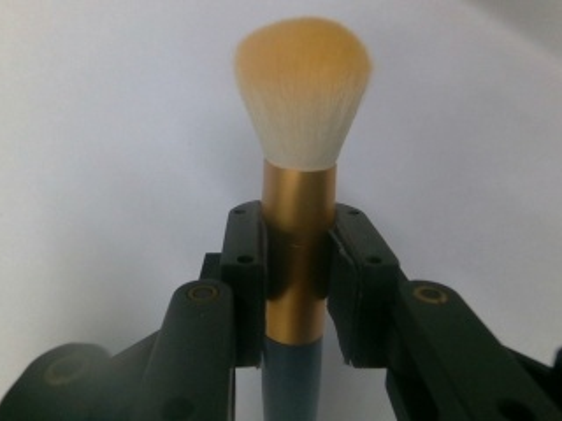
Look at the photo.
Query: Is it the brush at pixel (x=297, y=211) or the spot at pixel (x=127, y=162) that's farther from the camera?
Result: spot at pixel (x=127, y=162)
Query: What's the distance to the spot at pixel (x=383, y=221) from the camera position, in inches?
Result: 6.3
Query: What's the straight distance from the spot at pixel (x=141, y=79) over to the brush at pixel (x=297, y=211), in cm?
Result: 13.2
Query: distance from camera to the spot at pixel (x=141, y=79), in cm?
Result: 17.1
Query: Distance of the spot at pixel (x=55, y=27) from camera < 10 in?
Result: yes
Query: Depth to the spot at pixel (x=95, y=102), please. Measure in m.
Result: 0.172
